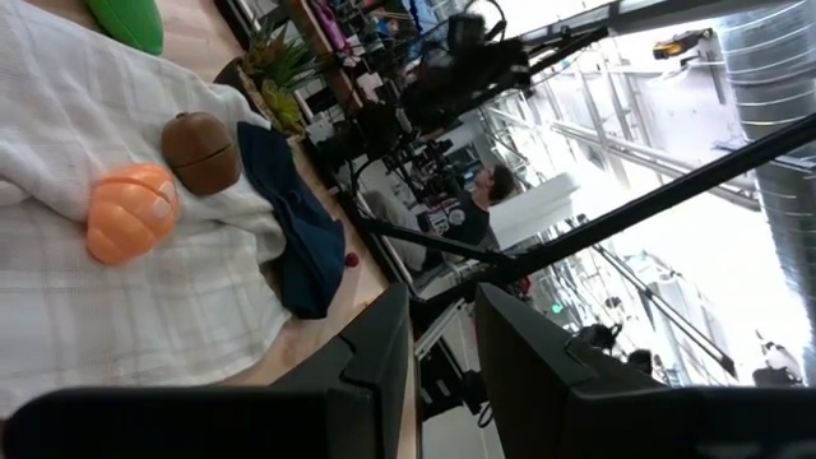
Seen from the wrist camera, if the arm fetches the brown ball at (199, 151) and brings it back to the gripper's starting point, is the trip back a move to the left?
No.
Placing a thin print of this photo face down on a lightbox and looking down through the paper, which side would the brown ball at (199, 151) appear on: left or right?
Right.
